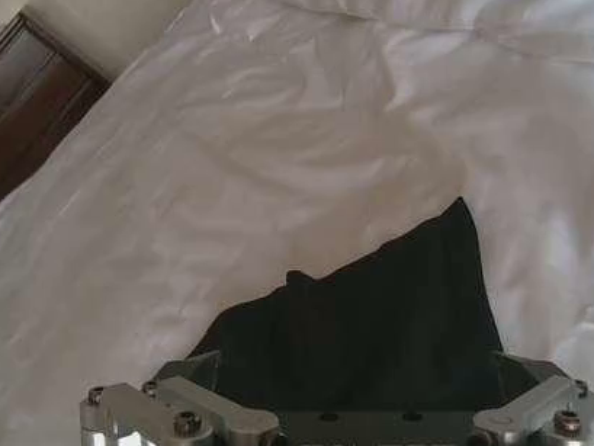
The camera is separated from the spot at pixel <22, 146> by 292.4 centimetres.
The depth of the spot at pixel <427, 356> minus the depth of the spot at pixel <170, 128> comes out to -54.6 centimetres.
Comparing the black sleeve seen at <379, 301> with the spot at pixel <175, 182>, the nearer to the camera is the black sleeve seen at <379, 301>.
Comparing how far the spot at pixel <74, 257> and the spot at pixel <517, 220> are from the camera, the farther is the spot at pixel <74, 257>.
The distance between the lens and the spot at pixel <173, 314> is 59.8 centimetres.
